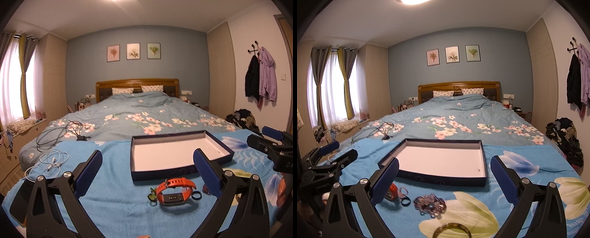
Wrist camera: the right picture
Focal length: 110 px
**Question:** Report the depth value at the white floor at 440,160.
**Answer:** Around 34.5 centimetres

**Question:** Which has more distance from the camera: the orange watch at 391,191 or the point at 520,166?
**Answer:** The point at 520,166

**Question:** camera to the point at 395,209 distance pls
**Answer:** Around 17.2 centimetres

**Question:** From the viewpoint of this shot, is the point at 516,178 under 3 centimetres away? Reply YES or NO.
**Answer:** NO

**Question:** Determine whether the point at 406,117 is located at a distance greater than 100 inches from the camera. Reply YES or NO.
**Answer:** NO

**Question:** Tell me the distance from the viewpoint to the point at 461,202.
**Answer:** Around 18.9 centimetres

